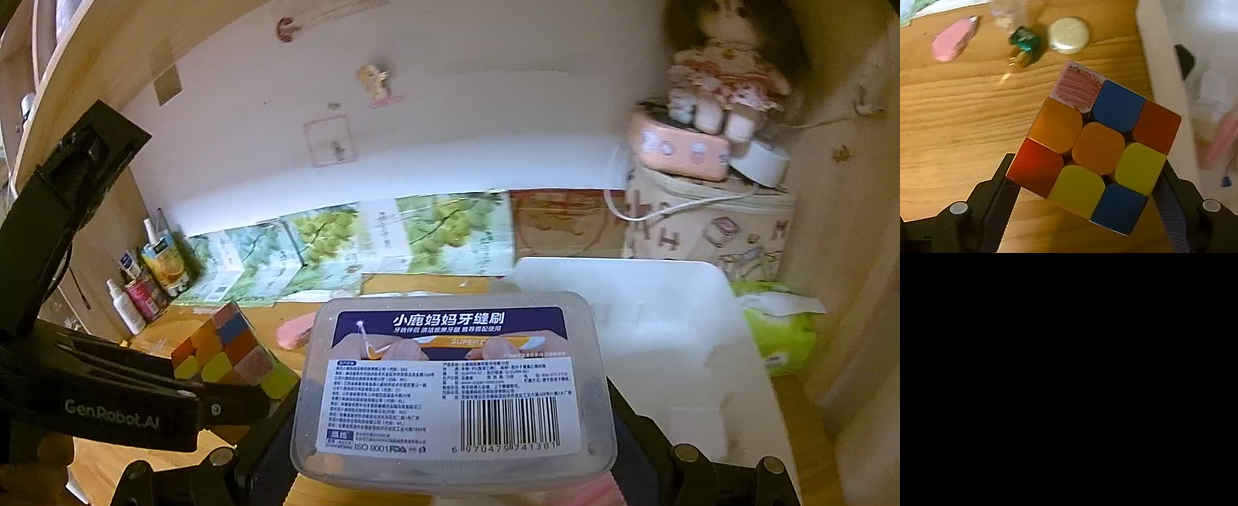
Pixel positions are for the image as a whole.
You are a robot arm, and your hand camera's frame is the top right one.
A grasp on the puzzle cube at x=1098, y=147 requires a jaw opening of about 0.05 metres.
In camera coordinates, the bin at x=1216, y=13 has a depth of 0.37 metres.
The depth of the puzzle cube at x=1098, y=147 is 0.09 metres.
